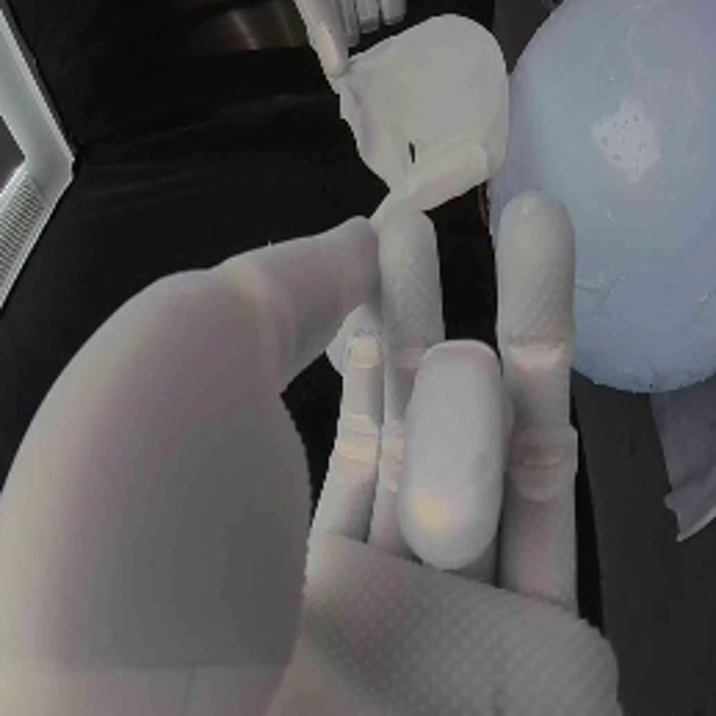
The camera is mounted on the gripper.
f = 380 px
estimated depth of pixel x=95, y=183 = 1126 mm
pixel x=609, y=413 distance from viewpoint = 331 mm
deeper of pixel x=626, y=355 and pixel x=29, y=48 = pixel x=29, y=48
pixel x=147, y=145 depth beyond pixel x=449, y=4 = 313 mm
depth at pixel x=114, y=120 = 1118 mm
